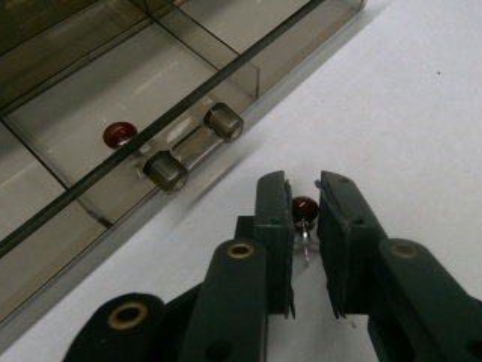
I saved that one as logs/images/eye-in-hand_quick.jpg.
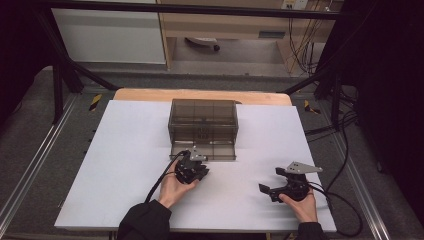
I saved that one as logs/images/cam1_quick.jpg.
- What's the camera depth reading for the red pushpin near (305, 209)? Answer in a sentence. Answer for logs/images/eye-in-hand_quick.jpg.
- The red pushpin near (305, 209) sits 3.6 inches from the camera.
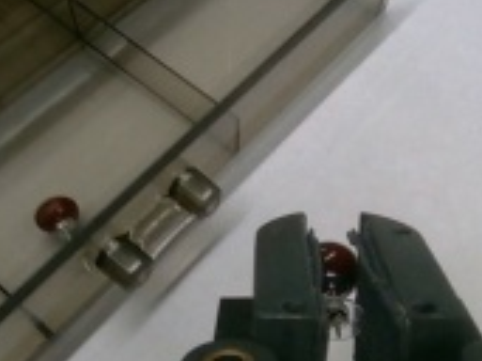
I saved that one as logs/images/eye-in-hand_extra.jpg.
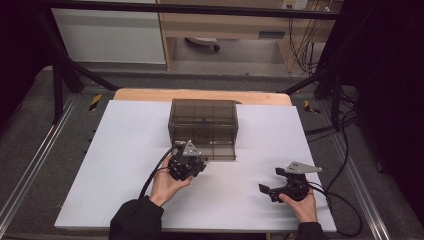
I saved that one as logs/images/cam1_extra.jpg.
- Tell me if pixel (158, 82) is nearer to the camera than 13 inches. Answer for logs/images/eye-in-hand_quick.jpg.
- yes
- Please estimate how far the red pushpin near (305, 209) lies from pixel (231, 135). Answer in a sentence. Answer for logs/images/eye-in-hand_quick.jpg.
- As the crow flies, the red pushpin near (305, 209) to pixel (231, 135) is 1.4 inches.
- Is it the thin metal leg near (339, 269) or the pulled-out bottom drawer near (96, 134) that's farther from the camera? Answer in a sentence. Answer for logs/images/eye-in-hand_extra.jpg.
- Of the two, the thin metal leg near (339, 269) and the pulled-out bottom drawer near (96, 134), the farther is the pulled-out bottom drawer.
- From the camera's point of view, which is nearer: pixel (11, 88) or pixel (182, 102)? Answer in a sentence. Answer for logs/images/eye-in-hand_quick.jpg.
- In the depth comparison of pixel (11, 88) and pixel (182, 102), the closer one is pixel (182, 102).
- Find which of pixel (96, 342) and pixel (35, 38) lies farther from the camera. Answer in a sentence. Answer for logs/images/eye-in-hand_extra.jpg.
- For pixel (96, 342) versus pixel (35, 38), the deeper object is pixel (35, 38).
